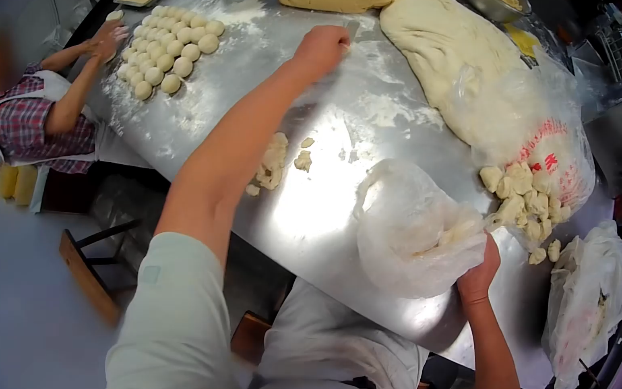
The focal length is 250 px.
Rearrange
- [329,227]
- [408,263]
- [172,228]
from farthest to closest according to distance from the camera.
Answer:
1. [329,227]
2. [408,263]
3. [172,228]

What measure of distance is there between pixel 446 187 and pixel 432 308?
0.728 feet

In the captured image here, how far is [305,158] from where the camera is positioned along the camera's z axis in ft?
1.345

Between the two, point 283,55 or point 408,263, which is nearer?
point 408,263

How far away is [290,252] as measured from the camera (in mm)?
411

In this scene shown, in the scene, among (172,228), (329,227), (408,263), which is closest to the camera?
(172,228)

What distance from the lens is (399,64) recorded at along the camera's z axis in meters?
0.431

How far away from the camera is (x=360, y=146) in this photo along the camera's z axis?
1.376ft

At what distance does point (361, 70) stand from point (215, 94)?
29.4cm

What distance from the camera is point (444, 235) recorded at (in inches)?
13.51

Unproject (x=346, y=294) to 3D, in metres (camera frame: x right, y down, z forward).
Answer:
(0.063, 0.171, 0.400)

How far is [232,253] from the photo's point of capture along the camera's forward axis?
1.317 m

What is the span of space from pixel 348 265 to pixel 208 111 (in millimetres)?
396

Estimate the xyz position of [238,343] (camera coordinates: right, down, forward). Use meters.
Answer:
(-0.185, 0.387, 0.540)

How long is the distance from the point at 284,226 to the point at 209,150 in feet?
0.671

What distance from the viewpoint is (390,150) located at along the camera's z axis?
41.6 centimetres

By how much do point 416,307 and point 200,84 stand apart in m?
0.618

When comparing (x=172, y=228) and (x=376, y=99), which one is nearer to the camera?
(x=172, y=228)

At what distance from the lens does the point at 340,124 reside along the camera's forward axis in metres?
0.425

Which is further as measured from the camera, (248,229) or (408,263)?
(248,229)

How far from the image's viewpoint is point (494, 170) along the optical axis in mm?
367

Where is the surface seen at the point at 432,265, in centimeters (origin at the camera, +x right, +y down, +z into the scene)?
(15.4, 8.8, 27.8)

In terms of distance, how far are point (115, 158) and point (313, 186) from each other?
74.6 cm
